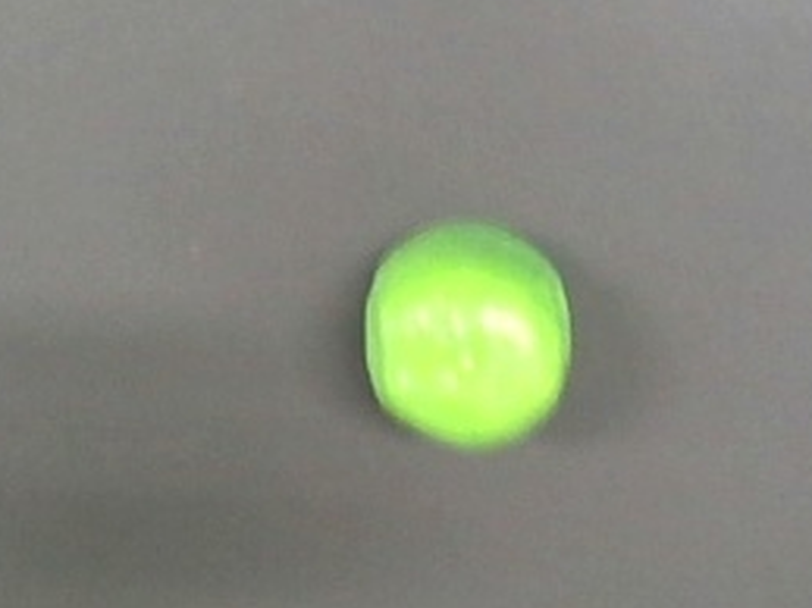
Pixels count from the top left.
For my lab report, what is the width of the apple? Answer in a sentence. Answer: The real-world width of the apple is close to 70 mm.
